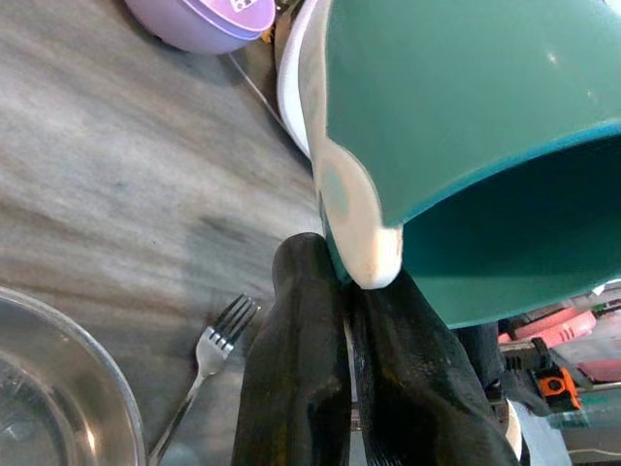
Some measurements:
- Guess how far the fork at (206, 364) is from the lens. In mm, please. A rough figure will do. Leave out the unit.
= 243
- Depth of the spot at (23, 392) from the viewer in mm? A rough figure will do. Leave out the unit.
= 160
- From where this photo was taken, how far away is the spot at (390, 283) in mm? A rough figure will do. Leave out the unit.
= 70
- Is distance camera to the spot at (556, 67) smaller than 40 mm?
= No.
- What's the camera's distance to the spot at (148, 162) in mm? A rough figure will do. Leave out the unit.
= 270
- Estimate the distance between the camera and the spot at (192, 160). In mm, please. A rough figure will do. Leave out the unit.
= 303
